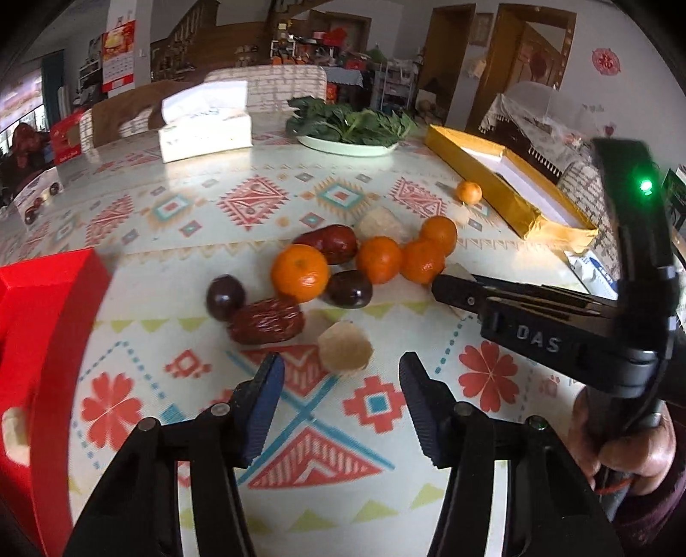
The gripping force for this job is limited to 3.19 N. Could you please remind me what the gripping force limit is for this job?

3.19 N

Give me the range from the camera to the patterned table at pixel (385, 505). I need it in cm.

about 10cm

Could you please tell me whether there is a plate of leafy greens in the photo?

Yes, there is a plate of leafy greens on the table.

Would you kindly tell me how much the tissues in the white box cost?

I'm sorry, but the photo can't show what they cost.

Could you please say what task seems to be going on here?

Picking up small food items with a gripper

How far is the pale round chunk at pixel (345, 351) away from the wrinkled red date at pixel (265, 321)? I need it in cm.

about 4cm

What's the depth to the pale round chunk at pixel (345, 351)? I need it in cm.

about 13cm

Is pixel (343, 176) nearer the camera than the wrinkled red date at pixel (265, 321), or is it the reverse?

the wrinkled red date at pixel (265, 321)

